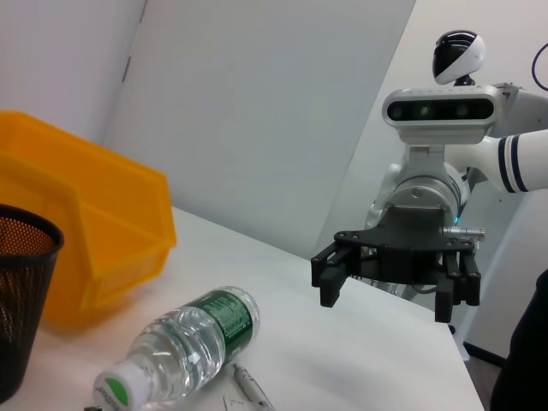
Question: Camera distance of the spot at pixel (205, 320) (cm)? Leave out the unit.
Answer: 39.5

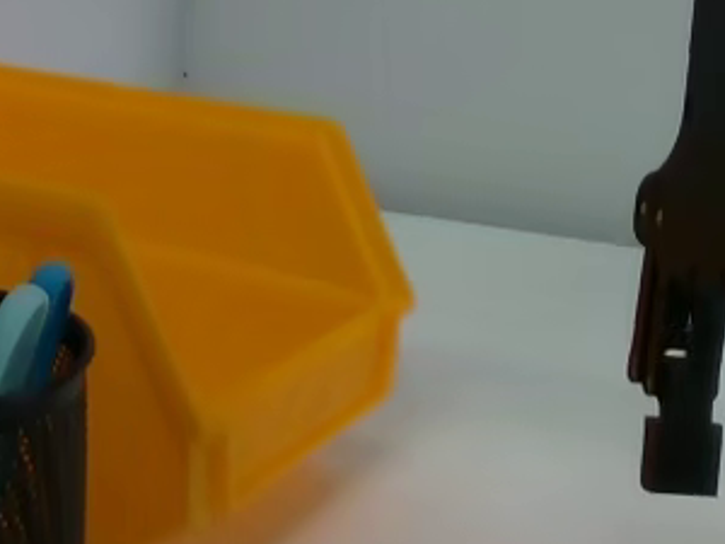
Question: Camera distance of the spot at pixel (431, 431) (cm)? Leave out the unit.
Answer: 56.0

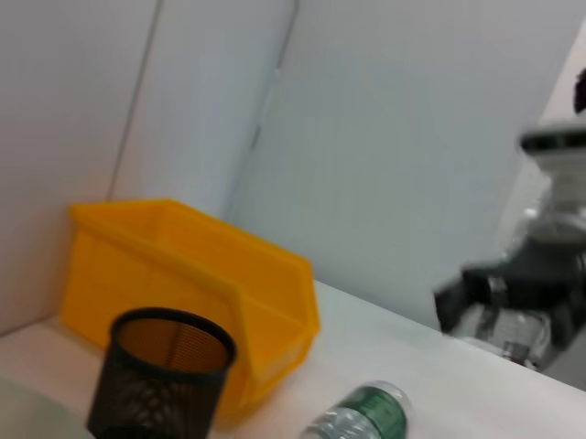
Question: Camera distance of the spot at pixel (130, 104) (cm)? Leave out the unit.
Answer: 52.5

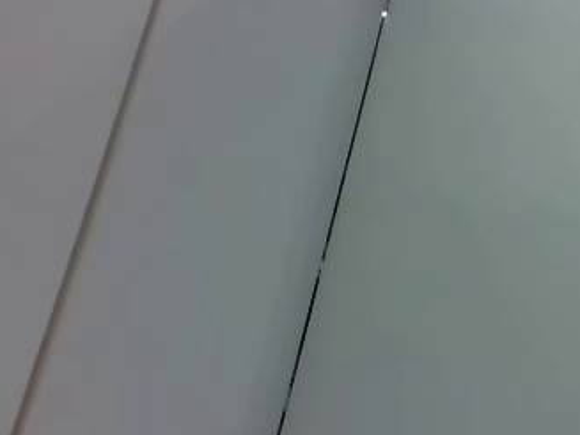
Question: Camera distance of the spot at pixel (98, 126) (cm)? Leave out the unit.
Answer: 58.0

